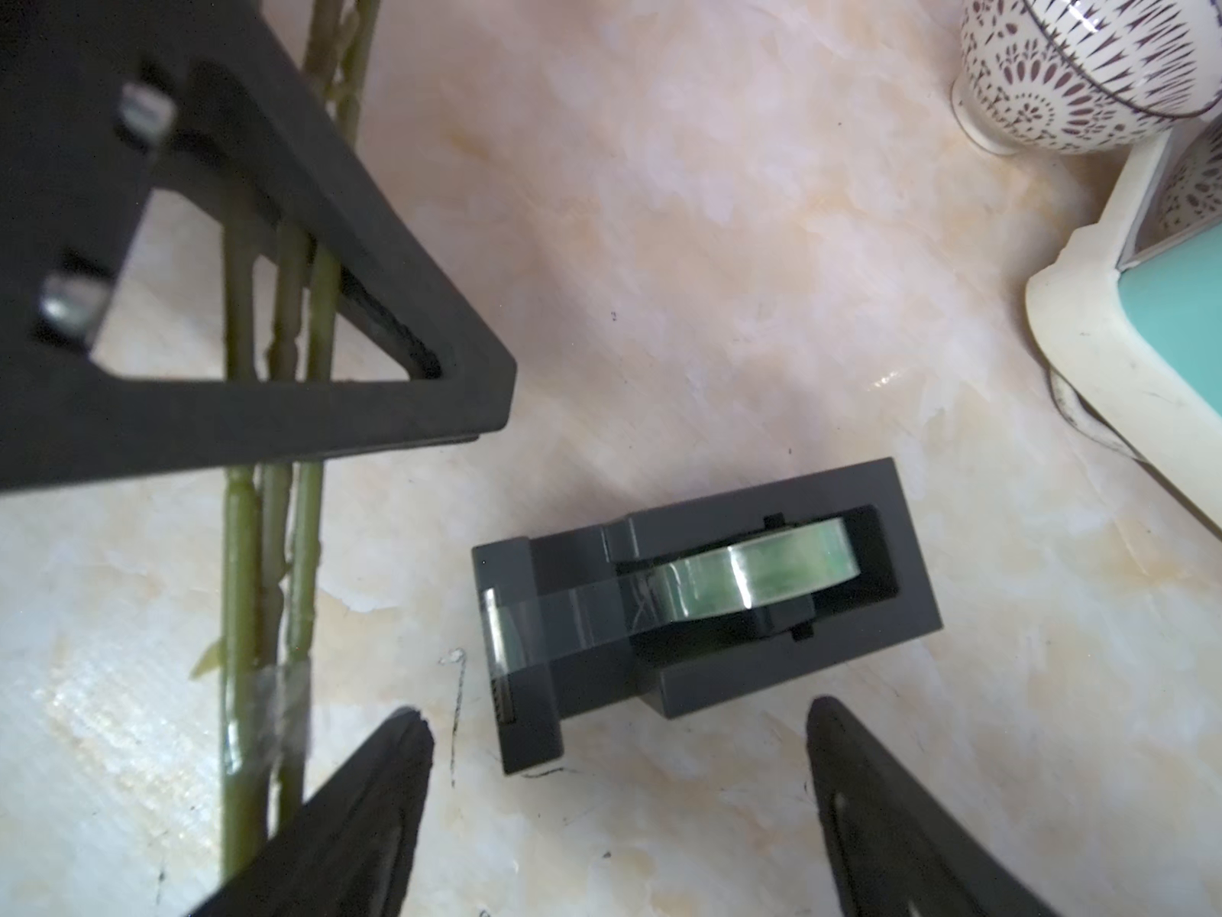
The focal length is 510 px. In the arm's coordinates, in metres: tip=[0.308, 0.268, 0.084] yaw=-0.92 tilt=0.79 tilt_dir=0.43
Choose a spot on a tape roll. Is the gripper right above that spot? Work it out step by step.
Tape roll: pixel (796, 562)
Going straight down, the gripper lands at: (587, 701)
Error right in the image ≈ 0.039 m
Error up in the image ≈ 0.030 m
Image right, in the arm's axes = (cos(yaw), sin(yaw)) = (cos(-0.92), sin(-0.92)) = (0.606, -0.796)
Image up, in the arm's axes = (-sin(yaw), cos(yaw)) = (0.796, 0.606)
Move = error right × image right + error up × image up = 0.039 × (0.606, -0.796) + 0.030 × (0.796, 0.606) = (0.048, -0.013) m
Goal = tip + move = (0.308, 0.268) + (0.048, -0.013) = (0.356, 0.255) m
Length of the move = √(0.048² + (-0.013)²) = 0.050 m
Lined up (within 0.02 m)? 0.050 ≥ 0.02, so no
